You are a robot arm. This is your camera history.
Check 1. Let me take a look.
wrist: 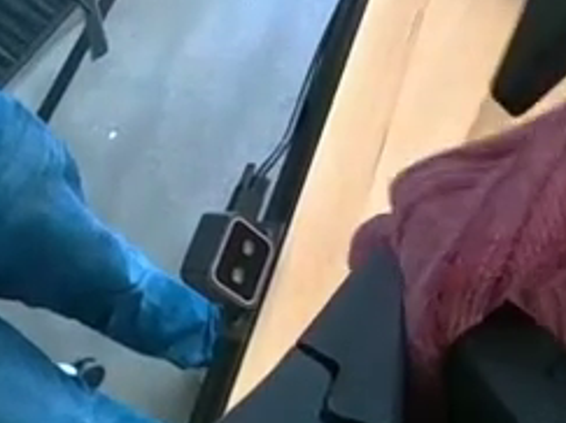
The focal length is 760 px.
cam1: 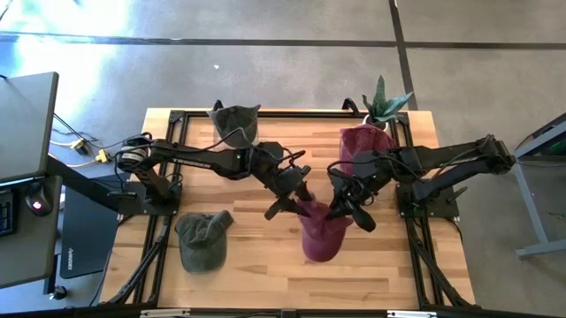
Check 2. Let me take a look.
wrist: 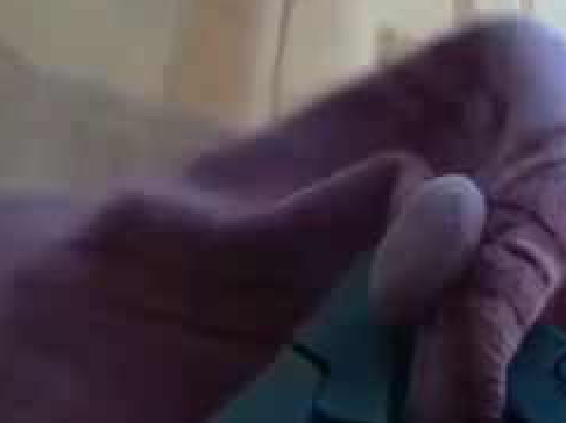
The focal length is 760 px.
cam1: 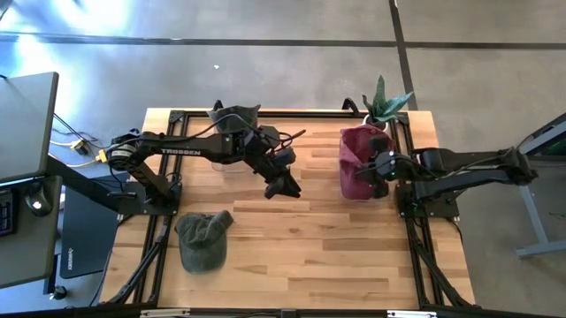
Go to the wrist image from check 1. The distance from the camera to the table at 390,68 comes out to 1.7 feet.
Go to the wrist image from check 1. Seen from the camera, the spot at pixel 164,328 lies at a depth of 3.9 feet.
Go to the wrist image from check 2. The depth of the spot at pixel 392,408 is 0.2 feet.
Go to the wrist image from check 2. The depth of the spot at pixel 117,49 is 0.9 feet.
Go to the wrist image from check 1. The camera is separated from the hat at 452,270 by 0.3 feet.
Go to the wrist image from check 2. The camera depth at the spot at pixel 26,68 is 0.9 feet.
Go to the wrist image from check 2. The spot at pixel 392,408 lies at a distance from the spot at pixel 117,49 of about 0.8 feet.
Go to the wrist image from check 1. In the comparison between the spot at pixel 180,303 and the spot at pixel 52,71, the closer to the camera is the spot at pixel 180,303.
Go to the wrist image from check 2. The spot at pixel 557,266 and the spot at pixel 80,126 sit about 0.7 feet from each other.
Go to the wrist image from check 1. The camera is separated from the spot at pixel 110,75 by 6.9 feet.
